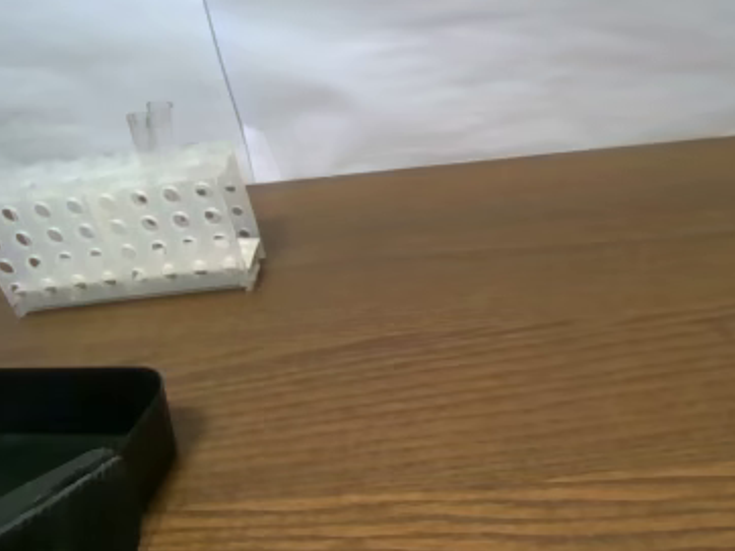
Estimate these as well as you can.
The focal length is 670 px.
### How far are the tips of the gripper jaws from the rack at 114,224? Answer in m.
About 0.430 metres

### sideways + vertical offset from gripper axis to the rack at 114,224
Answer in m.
Left by 0.240 metres and down by 0.102 metres

